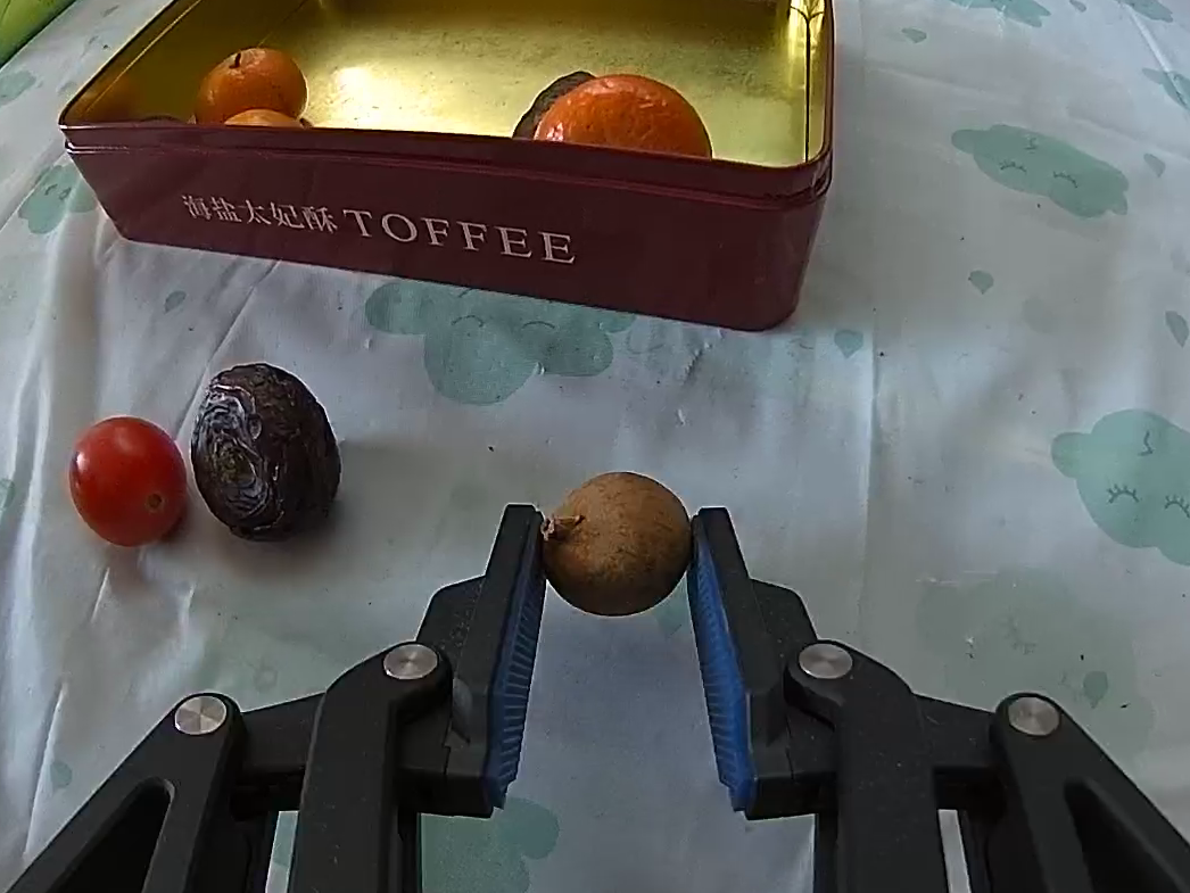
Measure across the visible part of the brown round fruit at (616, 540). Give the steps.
Real size ≈ 2.3 cm
Edges: (616, 472), (616, 614)
Size in the image = 614 − 472 = 142 px
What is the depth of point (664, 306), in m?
0.173
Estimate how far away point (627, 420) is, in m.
0.160
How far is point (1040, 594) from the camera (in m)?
0.131
